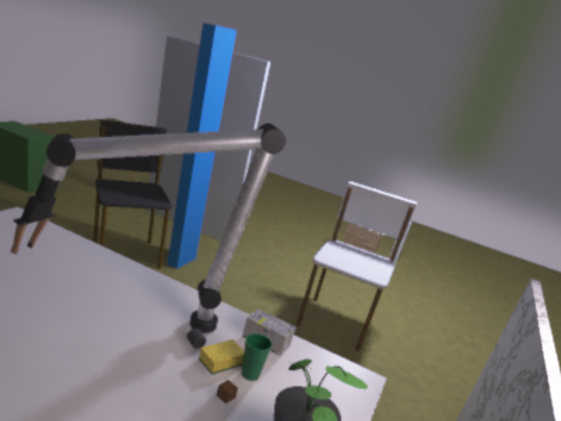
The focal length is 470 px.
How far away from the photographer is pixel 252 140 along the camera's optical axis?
118.9cm

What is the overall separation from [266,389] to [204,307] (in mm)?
297

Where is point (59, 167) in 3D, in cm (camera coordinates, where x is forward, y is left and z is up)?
(109.2, 52.5, 10.2)

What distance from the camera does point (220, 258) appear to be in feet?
4.251

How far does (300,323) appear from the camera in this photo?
9.219ft

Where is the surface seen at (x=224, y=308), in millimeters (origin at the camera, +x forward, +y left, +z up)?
(1510, 187, -323)

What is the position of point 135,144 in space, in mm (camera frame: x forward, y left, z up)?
(1119, 351, 156)

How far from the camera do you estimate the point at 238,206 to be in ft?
4.119

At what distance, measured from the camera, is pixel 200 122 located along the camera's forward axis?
279.9 cm

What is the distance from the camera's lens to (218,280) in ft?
4.319

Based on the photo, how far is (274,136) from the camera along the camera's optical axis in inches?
46.82

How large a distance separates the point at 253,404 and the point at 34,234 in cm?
71.7

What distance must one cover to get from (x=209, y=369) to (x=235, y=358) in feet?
0.254

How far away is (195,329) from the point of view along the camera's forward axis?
1.301 m

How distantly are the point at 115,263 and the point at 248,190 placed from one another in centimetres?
66.7

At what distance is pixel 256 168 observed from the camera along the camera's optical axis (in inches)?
48.15
